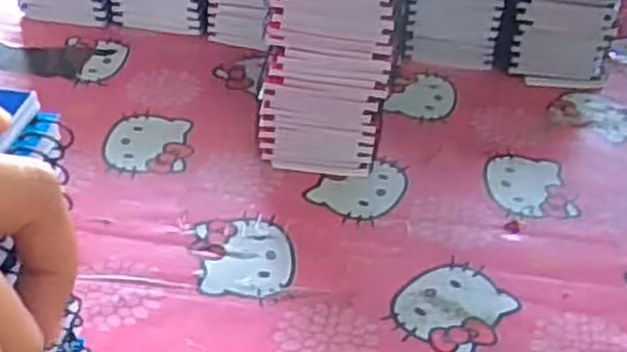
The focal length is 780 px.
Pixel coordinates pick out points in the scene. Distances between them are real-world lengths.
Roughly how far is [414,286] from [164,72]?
34.0 cm

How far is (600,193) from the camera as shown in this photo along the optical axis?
2.153ft

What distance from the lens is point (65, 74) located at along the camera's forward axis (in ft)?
2.409

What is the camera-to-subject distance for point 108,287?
532 mm

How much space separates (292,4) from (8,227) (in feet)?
1.391

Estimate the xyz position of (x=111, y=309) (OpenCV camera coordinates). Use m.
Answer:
(-0.135, 0.089, 0.517)

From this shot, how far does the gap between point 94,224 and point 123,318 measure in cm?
9.6

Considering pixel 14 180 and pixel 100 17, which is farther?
pixel 100 17

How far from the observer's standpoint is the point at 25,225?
17.5 cm

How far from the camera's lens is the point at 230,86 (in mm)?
737

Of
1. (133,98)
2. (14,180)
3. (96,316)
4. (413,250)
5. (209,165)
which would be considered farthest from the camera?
(133,98)

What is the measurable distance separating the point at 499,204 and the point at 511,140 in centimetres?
9.2

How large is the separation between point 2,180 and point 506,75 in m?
0.692

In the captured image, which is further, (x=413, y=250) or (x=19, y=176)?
(x=413, y=250)

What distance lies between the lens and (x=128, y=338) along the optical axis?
0.501 m

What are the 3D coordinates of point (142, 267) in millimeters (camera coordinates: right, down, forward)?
(-122, 65, 551)

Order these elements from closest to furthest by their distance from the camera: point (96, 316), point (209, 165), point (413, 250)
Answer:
point (96, 316) → point (413, 250) → point (209, 165)

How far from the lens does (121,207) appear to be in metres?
0.599

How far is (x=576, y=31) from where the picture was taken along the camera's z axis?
759 millimetres

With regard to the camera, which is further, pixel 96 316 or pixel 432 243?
pixel 432 243

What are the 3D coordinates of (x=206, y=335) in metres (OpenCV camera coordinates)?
(-0.070, 0.104, 0.508)

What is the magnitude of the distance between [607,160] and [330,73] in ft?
0.908

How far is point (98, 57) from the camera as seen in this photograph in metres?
0.759
